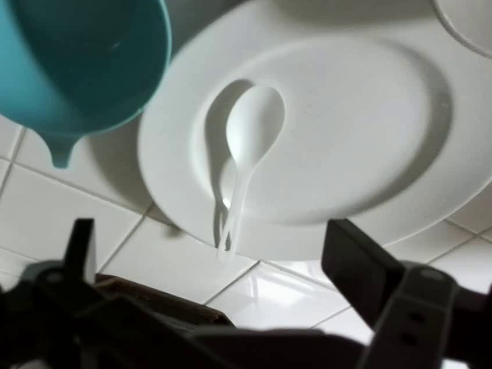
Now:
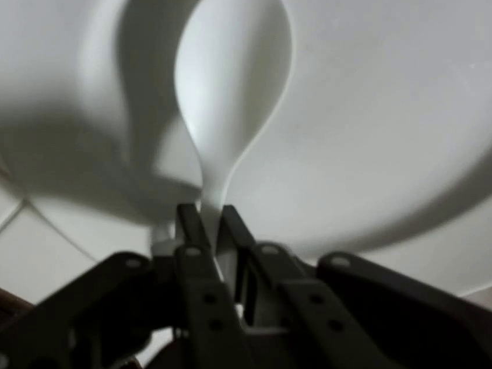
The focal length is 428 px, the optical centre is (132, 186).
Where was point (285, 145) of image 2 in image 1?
[298, 157]
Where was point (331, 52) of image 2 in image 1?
[310, 110]
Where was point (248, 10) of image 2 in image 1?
[262, 101]
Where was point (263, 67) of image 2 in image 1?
[276, 123]
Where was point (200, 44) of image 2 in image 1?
[241, 120]
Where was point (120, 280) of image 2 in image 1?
on the gripper
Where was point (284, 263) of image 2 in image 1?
on the gripper
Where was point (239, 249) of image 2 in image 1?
on the gripper
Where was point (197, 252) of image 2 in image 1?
on the gripper
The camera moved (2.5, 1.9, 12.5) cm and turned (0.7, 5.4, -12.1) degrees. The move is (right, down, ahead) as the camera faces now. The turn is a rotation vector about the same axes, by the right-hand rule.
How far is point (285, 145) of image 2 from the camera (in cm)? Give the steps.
Match in image 1: (298, 157)
Lens distortion: small
Corrected for the turn = (298, 157) rotated by (-0.7, -5.4, 12.1) degrees = (255, 193)
Parallax in y = 193 - 145 = 48 px
Pixels from centre = 193 - 186 = 7 px
Depth = (focal length · move down - pixels from centre · move ahead) / parallax = (428 · 1.9 - 7 · 12.5) / 48 = (813.2 - 87.5) / 48 = 725.7 / 48 = 15.1 cm
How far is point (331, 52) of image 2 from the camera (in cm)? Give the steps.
Match in image 1: (310, 110)
Lens distortion: small
Corrected for the turn = (310, 110) rotated by (-0.7, -5.4, 12.1) degrees = (275, 151)
Parallax in y = 151 - 52 = 99 px
Pixels from centre = 151 - 186 = -35 px
Depth = (focal length · move down - pixels from centre · move ahead) / parallax = (428 · 1.9 - (-35) · 12.5) / 99 = (813.2 - (-437.5)) / 99 = 1250.7 / 99 = 12.6 cm
